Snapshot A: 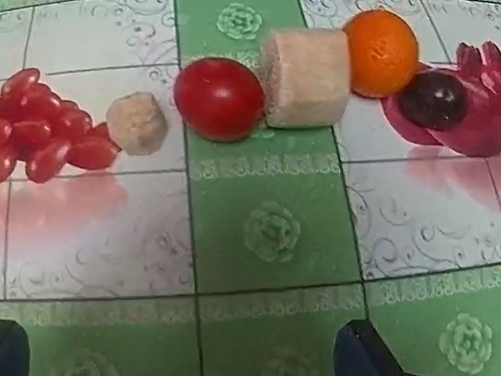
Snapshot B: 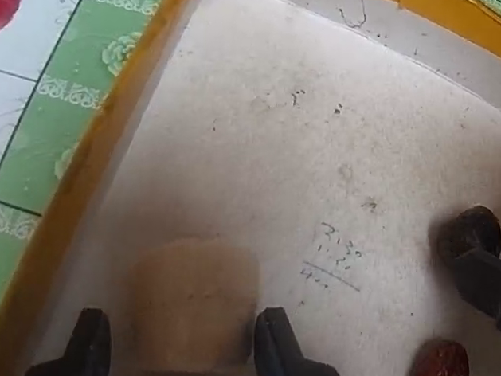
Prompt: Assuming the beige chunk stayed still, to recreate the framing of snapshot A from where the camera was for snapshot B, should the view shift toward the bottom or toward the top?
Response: toward the bottom

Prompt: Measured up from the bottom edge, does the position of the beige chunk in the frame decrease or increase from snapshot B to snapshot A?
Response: increase

